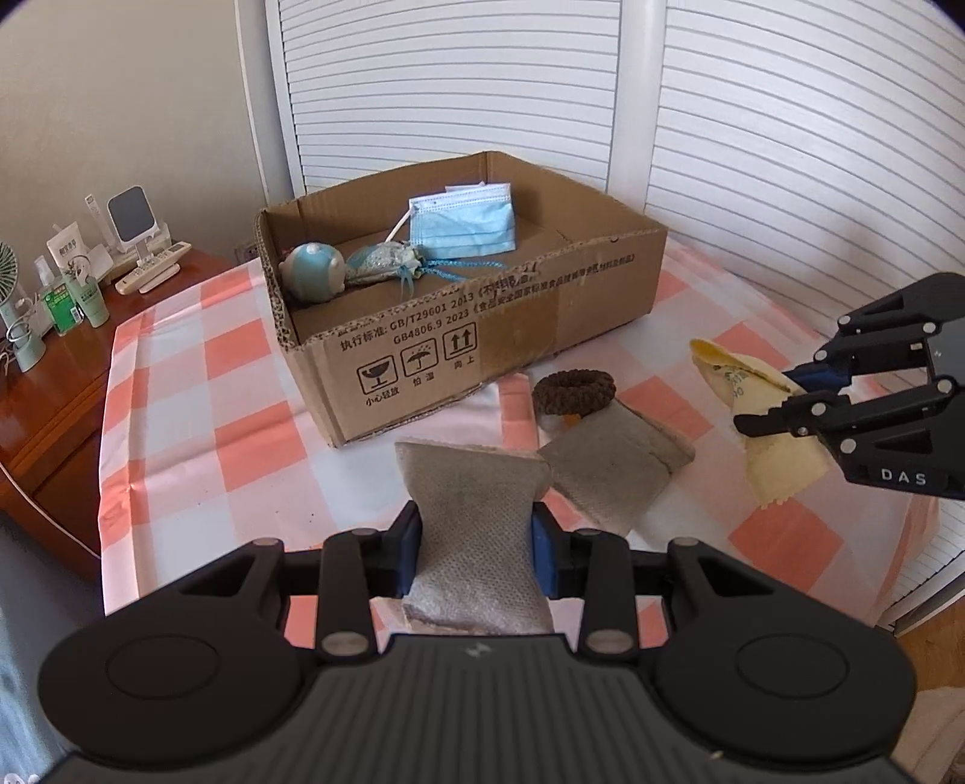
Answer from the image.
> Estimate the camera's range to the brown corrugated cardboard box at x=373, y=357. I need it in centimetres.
22.0 centimetres
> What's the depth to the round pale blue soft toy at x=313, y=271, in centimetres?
30.0 centimetres
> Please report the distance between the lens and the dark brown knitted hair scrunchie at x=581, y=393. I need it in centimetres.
24.7 centimetres
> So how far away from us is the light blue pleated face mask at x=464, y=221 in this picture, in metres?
0.352 metres
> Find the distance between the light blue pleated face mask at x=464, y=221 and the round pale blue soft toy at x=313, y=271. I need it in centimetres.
13.1 centimetres
